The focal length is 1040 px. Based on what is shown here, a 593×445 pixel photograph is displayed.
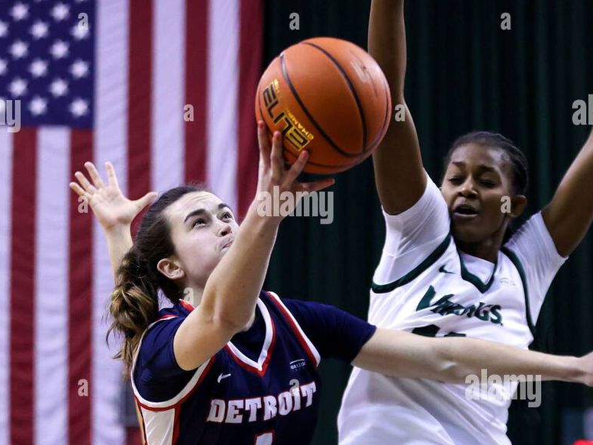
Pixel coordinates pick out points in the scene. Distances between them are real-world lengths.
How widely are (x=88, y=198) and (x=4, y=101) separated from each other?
2.88 meters

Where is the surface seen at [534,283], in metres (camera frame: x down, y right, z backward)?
(0.20, 0.78, -3.42)

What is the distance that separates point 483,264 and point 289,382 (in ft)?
2.67

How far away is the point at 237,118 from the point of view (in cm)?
608

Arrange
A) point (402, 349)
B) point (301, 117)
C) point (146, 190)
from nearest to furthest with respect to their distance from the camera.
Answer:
point (301, 117) < point (402, 349) < point (146, 190)

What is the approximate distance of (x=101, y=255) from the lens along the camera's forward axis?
19.8 ft

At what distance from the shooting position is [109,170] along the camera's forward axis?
3674mm

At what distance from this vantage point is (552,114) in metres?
6.32

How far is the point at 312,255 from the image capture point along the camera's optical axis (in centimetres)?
622

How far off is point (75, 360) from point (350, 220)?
181 cm

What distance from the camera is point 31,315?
604cm

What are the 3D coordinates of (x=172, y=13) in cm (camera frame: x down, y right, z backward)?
(-124, -74, -617)

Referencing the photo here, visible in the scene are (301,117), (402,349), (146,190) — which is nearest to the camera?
(301,117)

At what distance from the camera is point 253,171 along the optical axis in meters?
6.02

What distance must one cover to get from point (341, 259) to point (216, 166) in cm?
94

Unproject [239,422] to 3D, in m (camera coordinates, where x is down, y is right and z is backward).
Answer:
(0.53, -0.15, -2.75)

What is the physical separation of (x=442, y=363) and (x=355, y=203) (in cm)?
332

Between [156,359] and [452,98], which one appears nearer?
[156,359]

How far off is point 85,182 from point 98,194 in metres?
0.08

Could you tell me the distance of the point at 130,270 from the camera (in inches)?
118

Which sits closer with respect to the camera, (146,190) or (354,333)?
(354,333)

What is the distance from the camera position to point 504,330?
320 centimetres

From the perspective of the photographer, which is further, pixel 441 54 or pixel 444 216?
pixel 441 54
